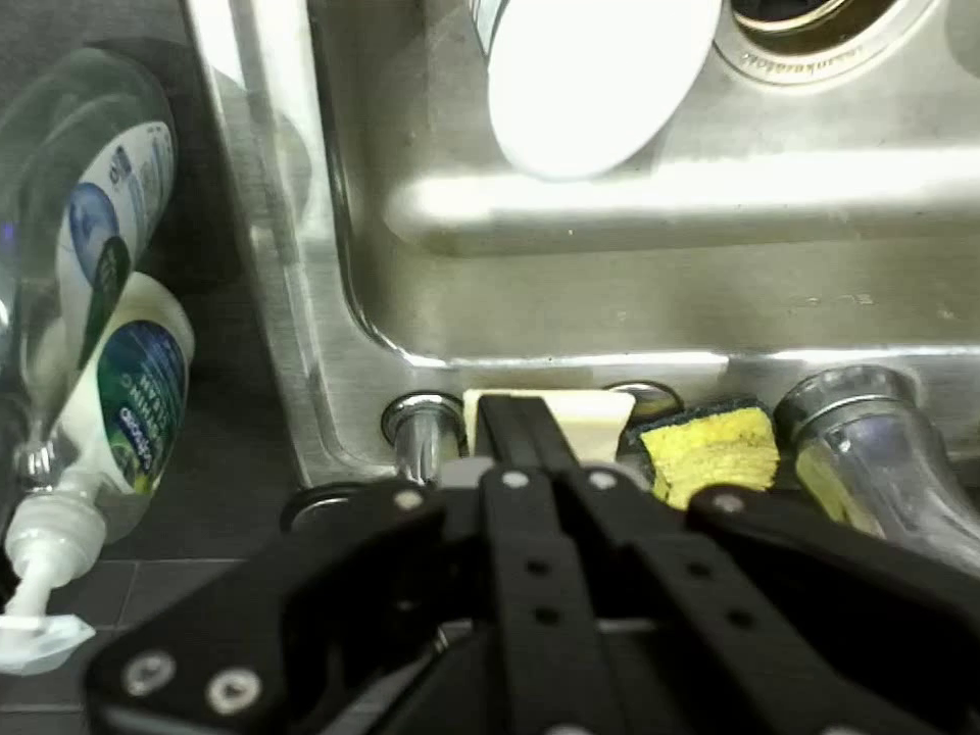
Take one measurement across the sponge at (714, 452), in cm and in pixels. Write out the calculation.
Physical size ~ 5.6 cm
Edge pixels: (654, 466), (774, 439)
Size in the image = sqrt((774 - 654)**2 + (466 - 439)**2) = 123 px
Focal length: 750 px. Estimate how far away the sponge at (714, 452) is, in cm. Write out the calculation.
Depth = focal length * physical size / size in the image = 750 * 5.6 / 123 = 34.1 cm
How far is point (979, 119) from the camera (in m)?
0.404
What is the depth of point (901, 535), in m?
0.302
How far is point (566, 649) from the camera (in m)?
0.080
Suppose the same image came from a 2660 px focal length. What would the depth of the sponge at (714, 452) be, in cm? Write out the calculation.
Depth = focal length * physical size / size in the image = 2660 * 5.6 / 123 = 121.1 cm
